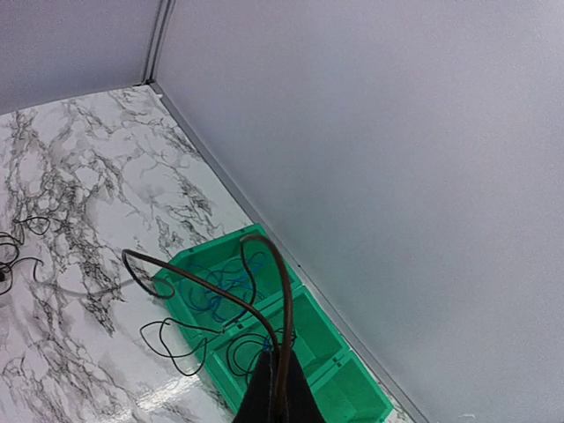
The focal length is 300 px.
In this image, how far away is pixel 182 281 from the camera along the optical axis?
1.457ft

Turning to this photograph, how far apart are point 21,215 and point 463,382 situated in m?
0.779

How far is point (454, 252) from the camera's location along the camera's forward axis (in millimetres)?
354

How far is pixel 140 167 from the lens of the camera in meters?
0.546

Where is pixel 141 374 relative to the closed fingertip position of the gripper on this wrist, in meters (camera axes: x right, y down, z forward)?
(-0.178, 0.166, 0.243)

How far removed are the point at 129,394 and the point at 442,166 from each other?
19.40 inches

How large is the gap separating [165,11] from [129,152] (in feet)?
1.268

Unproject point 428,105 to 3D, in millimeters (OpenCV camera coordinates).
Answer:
(188, -127, 325)

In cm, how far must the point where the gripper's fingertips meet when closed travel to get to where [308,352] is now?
40.1

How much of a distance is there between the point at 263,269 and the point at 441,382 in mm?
372

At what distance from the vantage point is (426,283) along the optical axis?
15.52 inches

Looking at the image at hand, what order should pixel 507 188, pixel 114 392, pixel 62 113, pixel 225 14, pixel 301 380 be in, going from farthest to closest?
pixel 62 113, pixel 225 14, pixel 114 392, pixel 507 188, pixel 301 380

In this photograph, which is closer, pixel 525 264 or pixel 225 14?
pixel 525 264

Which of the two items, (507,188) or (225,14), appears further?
(225,14)

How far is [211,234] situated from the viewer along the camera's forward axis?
525 mm

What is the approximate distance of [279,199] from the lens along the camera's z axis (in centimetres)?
55.7

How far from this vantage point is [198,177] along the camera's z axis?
0.595 m

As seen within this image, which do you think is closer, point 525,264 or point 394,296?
point 525,264

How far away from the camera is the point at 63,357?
0.300 m

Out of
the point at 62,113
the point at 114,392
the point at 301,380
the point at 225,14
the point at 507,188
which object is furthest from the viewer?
the point at 62,113

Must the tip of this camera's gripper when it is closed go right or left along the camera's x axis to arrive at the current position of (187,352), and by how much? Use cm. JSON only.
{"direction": "left", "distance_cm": 12.4}

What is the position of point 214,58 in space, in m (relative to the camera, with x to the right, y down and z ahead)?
(-0.123, -0.308, 0.563)

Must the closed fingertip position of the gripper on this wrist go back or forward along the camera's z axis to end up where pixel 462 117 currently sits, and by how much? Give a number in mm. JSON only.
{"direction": "forward", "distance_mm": 207}

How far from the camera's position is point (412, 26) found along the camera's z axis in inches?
11.87

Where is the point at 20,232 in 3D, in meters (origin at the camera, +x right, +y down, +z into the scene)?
(-0.402, 0.036, 0.364)

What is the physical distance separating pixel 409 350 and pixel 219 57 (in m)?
0.648

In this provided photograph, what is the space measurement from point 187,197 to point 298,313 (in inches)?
11.33
